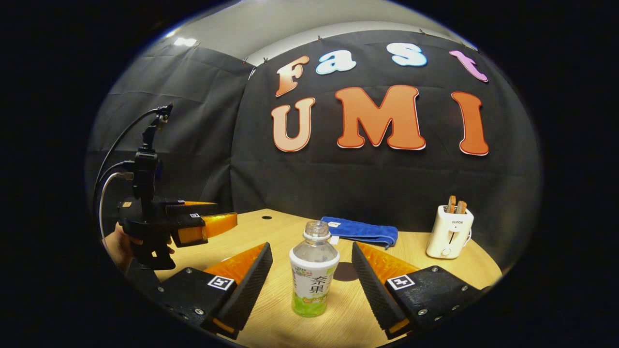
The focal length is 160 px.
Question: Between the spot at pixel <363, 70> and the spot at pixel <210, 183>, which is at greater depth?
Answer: the spot at pixel <210, 183>

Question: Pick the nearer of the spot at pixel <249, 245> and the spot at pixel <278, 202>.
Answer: the spot at pixel <249, 245>

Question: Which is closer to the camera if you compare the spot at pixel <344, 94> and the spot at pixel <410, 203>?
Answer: the spot at pixel <410, 203>

